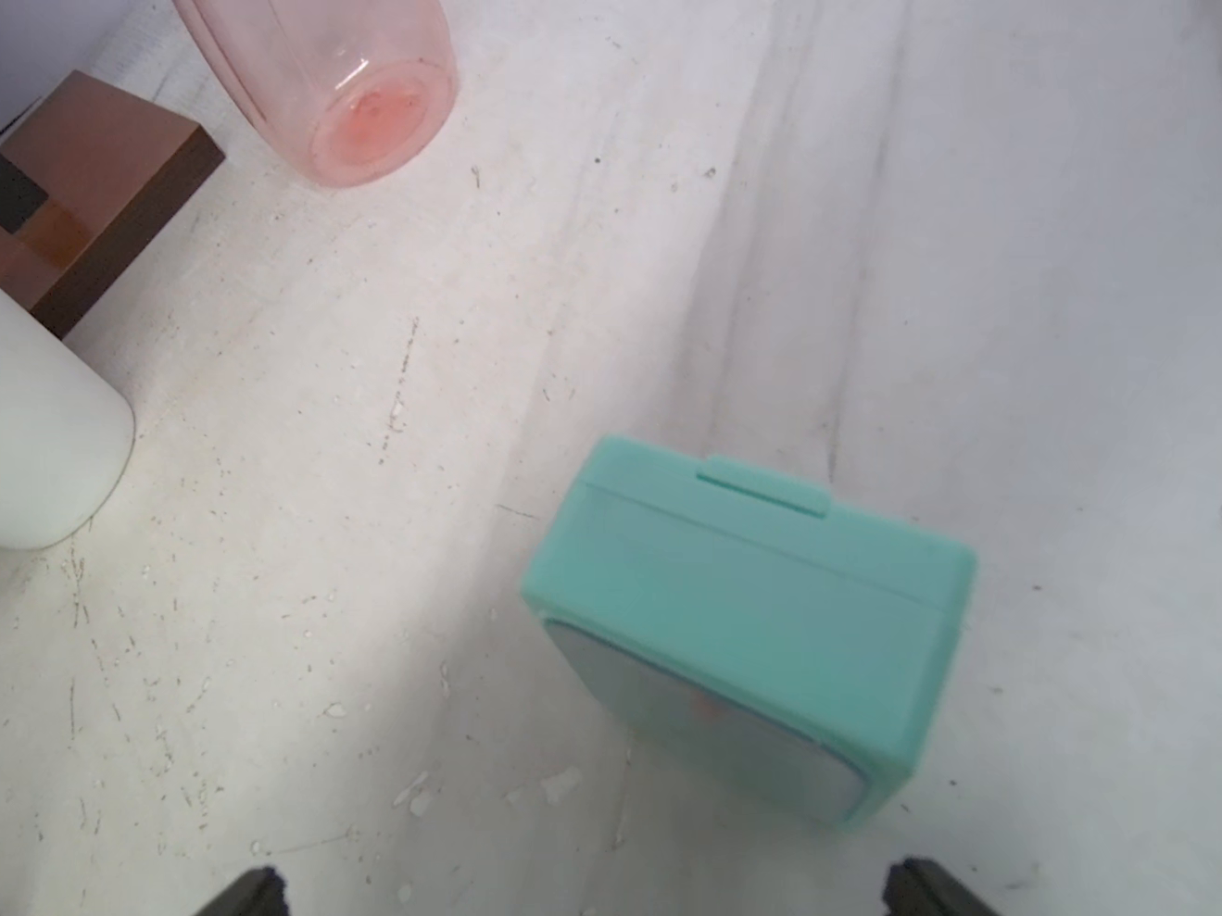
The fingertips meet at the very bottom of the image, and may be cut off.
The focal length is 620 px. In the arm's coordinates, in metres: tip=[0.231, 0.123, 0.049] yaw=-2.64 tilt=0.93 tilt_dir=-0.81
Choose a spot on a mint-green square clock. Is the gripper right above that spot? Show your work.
Mint-green square clock: at (745, 611)
Where the gripper would land: (654, 883)
Error right in the image ~ 0.028 m
Error up in the image ~ 0.035 m
Image right, in the arm's axes = (cos(yaw), sin(yaw)) = (cos(-2.64), sin(-2.64)) = (-0.877, -0.481)
Image up, in the arm's axes = (-sin(yaw), cos(yaw)) = (0.481, -0.877)
Move = error right * image right + error up * image up = 0.028 * (-0.877, -0.481) + 0.035 * (0.481, -0.877) = (-0.008, -0.044) m
Goal = tip + move = (0.231, 0.123) + (-0.008, -0.044) = (0.223, 0.079) m
Length of the move = sqrt((-0.008)**2 + (-0.044)**2) = 0.045 m
Lined up (within 0.02 m)? 0.045 >= 0.02, so no
